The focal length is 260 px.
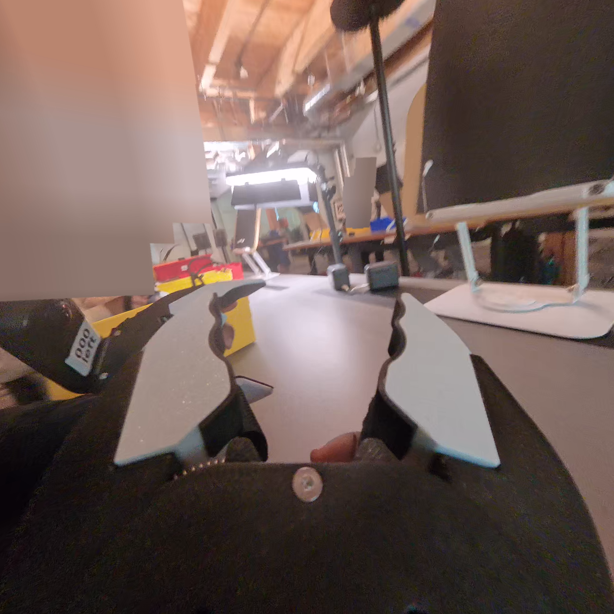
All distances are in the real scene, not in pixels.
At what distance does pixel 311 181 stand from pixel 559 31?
1.995 ft

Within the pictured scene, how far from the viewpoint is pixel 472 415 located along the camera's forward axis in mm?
67

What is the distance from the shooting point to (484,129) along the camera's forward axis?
36.1cm

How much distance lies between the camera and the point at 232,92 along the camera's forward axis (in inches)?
179.05

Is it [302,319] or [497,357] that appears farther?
[302,319]

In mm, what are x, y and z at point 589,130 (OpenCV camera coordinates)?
(302, -189, 275)

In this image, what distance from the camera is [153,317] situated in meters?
0.24

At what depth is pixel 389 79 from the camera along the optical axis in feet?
14.33

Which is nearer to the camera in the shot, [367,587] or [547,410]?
[367,587]

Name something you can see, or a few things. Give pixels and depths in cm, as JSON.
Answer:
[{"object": "black pole", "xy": [385, 133], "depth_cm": 144.1}, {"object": "table", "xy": [318, 348], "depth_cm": 41.2}]

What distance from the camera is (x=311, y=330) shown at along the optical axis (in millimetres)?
490

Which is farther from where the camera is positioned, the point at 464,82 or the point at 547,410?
the point at 464,82

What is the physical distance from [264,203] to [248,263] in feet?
1.96

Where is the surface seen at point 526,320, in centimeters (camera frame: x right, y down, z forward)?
(29.9, 1.9, 35.2)

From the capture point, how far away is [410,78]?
4.22 metres

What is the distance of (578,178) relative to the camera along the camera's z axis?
0.28 meters

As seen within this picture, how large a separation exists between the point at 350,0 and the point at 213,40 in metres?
2.55

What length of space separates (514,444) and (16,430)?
38.2 centimetres
